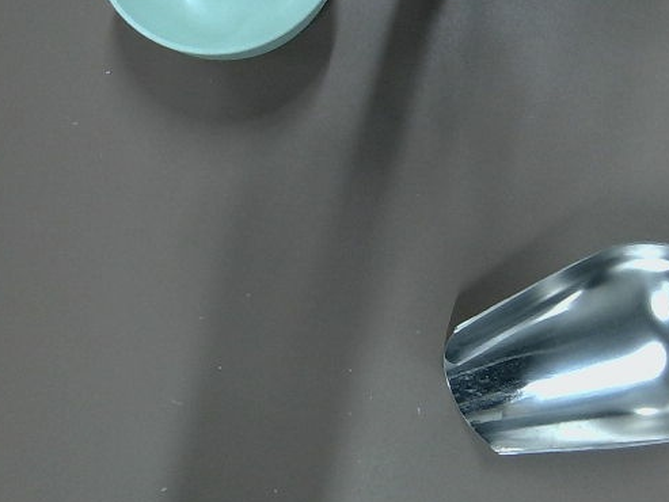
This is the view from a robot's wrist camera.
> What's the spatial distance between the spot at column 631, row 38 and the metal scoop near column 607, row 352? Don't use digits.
one hundred seventy-five millimetres
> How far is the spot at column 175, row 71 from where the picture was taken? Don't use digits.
three hundred seventy-one millimetres
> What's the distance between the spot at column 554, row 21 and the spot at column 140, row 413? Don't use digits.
three hundred twenty-eight millimetres
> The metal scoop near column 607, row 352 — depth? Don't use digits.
three hundred twenty-eight millimetres
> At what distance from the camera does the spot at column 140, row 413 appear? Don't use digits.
three hundred seventy millimetres
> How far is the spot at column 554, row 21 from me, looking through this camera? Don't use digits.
three hundred fifty-two millimetres
